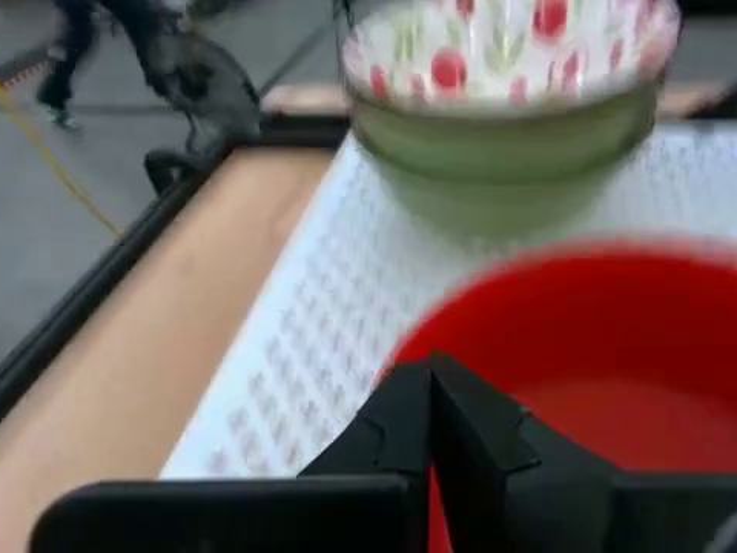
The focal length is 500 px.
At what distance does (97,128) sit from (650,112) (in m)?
3.292

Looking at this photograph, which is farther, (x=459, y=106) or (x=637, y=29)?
(x=637, y=29)

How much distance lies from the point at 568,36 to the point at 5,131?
372.4 centimetres

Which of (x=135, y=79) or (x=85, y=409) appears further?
(x=135, y=79)

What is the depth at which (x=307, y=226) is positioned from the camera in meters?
0.253

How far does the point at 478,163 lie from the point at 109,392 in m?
0.356

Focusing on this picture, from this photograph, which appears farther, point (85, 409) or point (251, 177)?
point (251, 177)

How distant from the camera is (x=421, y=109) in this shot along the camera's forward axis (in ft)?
0.529

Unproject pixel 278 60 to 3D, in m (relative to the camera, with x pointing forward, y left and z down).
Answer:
(3.255, 0.585, -1.409)

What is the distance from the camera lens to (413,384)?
0.285 ft

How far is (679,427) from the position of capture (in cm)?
14.0

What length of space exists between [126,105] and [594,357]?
3.491m

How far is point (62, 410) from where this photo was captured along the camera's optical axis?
386mm

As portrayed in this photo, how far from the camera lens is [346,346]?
19.4 cm

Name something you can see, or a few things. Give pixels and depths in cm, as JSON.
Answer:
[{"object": "red bowl", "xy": [647, 369], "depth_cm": 14.3}]

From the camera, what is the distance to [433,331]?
12.4 cm

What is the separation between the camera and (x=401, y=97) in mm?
166

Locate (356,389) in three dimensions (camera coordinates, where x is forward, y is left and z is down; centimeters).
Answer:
(17.9, 0.4, 4.1)
